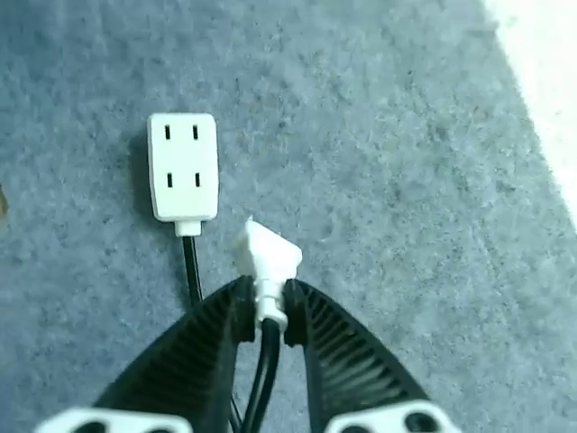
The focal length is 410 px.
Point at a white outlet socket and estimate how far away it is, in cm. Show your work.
Pixel: (184, 166)
Edge pixels: (181, 113), (184, 222)
Size in pixels = sqrt((184 - 181)^2 + (222 - 113)^2) = 109 px
Real size: about 4.8 cm
Depth = focal length * real size / size in pixels = 410 * 4.8 / 109 = 18.1 cm
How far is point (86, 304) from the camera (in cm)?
18.6
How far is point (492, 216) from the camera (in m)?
0.23
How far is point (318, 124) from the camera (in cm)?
20.9
